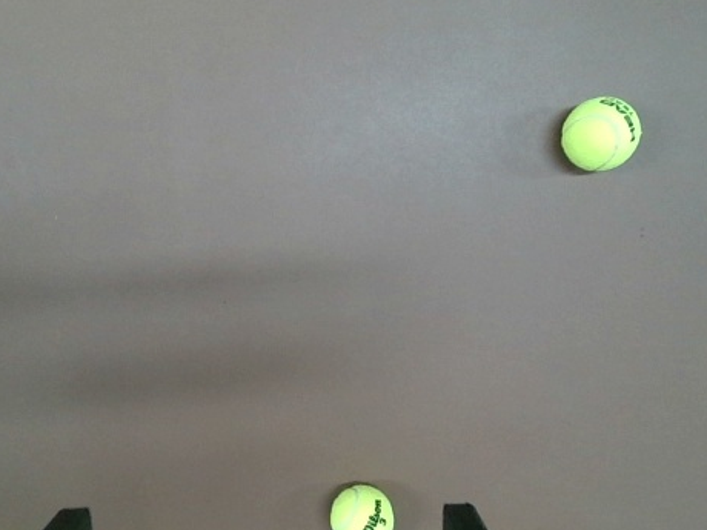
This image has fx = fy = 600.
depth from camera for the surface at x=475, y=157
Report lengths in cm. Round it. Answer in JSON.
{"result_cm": 61}
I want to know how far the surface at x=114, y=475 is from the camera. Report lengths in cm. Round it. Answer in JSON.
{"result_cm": 65}
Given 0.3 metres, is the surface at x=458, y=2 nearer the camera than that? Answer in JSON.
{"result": false}
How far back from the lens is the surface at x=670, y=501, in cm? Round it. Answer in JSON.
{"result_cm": 67}
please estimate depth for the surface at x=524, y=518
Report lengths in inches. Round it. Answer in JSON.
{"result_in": 26}
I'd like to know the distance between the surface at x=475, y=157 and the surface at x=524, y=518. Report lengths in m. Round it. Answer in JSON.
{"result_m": 0.40}
